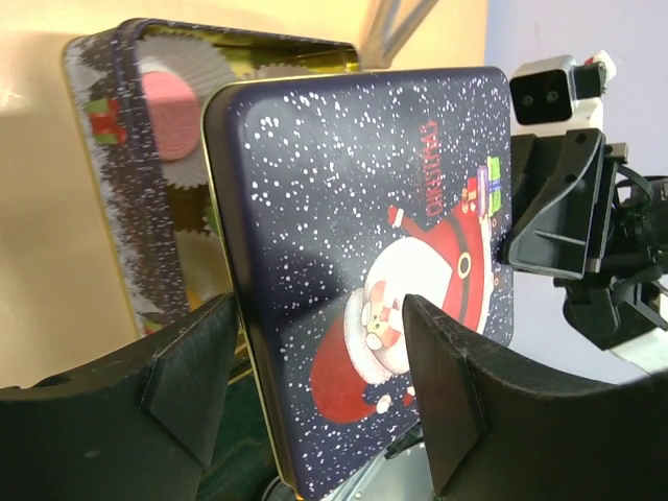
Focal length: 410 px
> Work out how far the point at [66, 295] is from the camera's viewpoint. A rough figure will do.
0.19 metres
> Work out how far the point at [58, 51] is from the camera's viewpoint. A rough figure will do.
0.18 metres
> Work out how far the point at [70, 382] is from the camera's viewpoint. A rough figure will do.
0.07 metres
